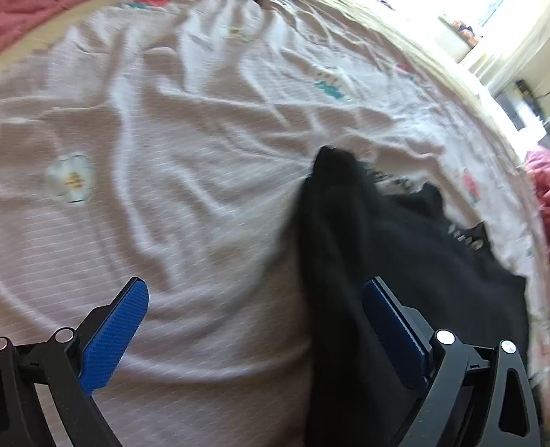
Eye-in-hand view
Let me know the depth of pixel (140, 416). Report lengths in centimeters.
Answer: The depth is 8.8 centimeters.
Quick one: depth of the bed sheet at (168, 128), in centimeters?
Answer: Approximately 16.5 centimeters.
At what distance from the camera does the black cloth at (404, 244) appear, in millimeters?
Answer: I'd estimate 177 millimeters.
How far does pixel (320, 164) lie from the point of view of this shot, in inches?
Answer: 6.6 inches from the camera.
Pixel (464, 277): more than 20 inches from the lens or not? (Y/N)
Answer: N
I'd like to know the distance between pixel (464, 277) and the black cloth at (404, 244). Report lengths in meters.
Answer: Around 0.090 meters, point to point.
